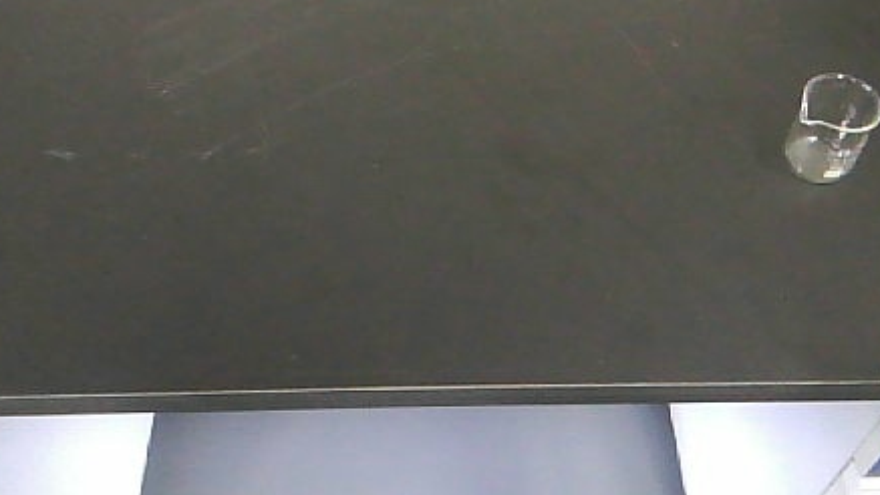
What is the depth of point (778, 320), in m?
0.587
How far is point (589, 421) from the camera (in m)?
1.348
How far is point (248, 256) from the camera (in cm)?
61.1
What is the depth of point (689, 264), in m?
0.608
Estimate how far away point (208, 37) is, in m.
0.739
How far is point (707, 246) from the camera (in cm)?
61.8
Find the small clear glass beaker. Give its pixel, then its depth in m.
(816, 155), 0.664 m
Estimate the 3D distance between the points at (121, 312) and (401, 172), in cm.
19.4
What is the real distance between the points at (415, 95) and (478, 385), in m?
0.222
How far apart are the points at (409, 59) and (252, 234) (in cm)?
18.3
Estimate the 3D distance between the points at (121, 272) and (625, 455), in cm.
91.2
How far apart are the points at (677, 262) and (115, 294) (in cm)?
34.2
